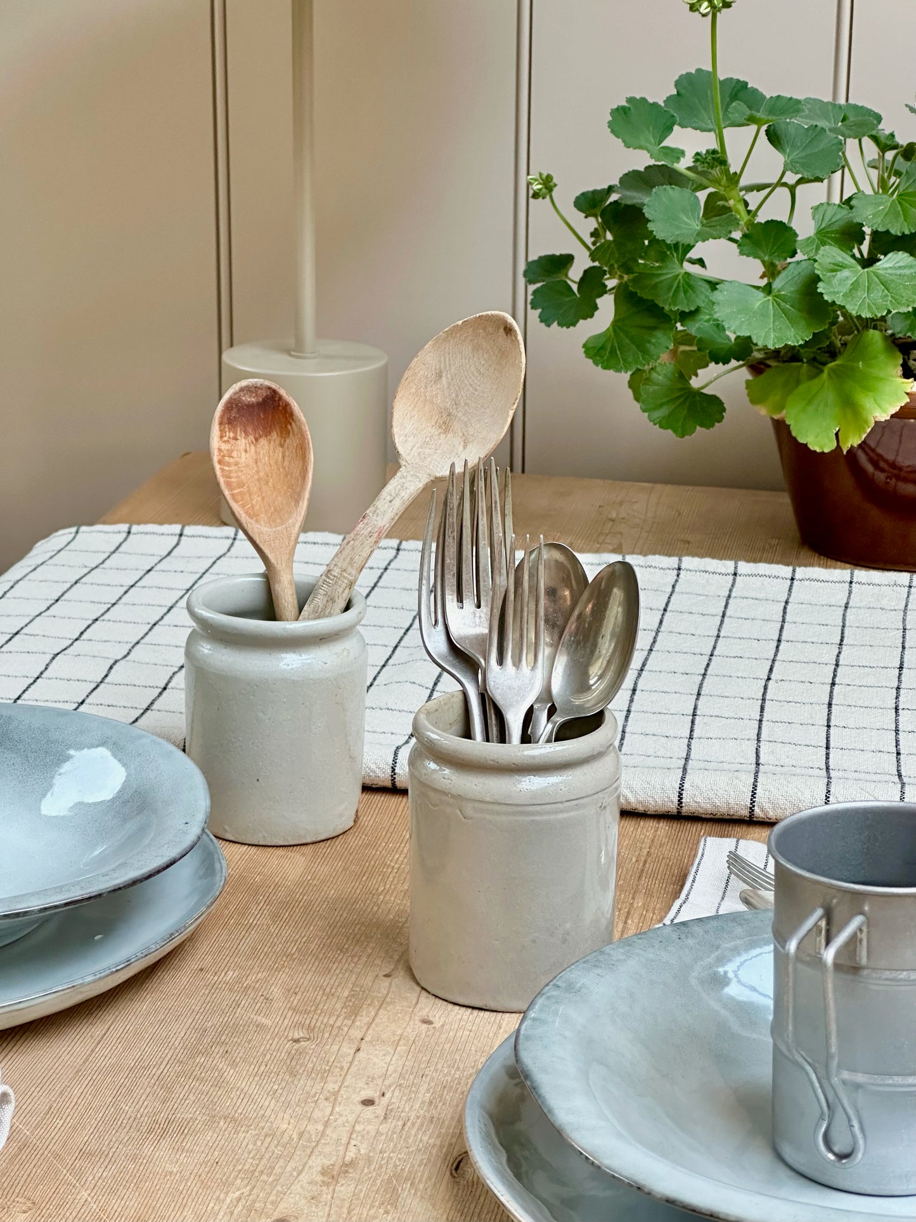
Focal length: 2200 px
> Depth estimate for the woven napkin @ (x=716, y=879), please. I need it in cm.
Approx. 93.0 cm
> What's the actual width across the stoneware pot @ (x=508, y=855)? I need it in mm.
Approx. 78 mm
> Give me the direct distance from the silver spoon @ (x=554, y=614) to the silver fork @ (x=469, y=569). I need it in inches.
Approx. 1.6 in
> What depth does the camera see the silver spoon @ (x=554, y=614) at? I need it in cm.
Approx. 90.4 cm
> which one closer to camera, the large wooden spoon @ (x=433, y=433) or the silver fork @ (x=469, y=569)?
The silver fork
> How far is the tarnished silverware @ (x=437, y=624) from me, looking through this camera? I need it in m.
Approx. 0.887 m
